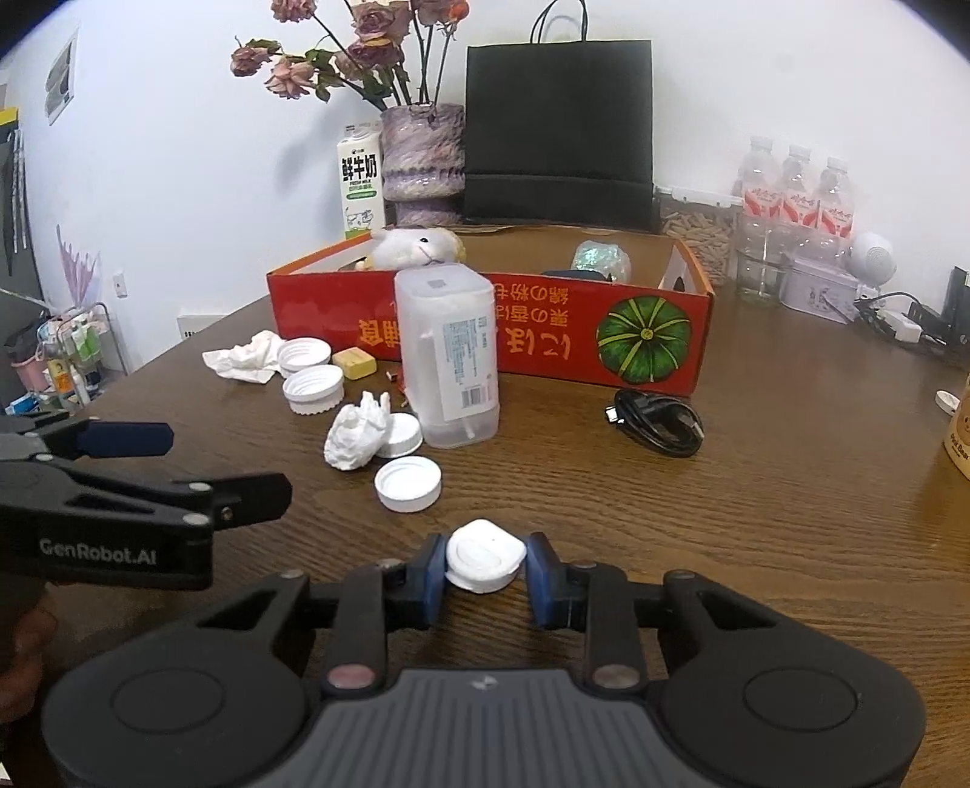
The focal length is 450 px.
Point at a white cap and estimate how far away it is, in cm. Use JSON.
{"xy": [409, 482], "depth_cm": 20.1}
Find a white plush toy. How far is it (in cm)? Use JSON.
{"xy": [399, 247], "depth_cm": 33.2}
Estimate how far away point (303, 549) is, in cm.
18.1
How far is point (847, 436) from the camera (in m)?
0.234
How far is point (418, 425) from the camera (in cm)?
23.8
